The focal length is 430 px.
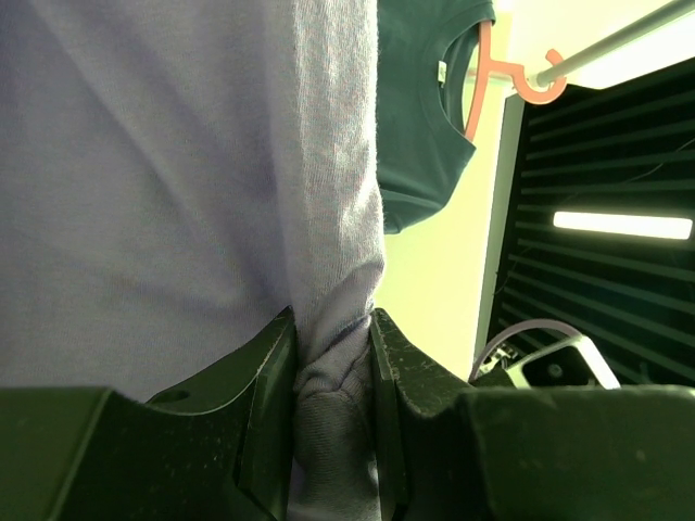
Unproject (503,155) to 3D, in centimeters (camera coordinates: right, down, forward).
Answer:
(149.3, -108.4, 413.6)

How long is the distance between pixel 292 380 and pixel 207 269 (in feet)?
0.26

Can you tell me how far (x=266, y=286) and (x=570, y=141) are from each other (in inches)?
152.52

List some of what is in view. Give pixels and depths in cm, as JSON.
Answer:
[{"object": "t-shirt", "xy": [164, 163], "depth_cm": 14.5}]

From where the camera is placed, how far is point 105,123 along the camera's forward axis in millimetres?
150

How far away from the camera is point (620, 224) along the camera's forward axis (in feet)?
8.81

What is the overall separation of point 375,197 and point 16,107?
140 millimetres

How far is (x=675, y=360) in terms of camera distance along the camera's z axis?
2146 millimetres

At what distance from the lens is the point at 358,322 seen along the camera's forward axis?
114mm

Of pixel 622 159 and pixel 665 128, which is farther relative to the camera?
pixel 622 159

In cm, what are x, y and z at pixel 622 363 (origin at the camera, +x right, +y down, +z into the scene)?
(161.0, 57.0, 248.7)

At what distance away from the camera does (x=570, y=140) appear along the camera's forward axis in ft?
11.21

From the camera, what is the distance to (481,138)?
31.37 inches

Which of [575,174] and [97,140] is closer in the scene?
[97,140]

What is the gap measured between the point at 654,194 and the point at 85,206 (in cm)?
305.8

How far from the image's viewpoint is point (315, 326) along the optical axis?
0.12 meters

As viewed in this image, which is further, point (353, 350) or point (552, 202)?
point (552, 202)

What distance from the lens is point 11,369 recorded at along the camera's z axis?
165mm
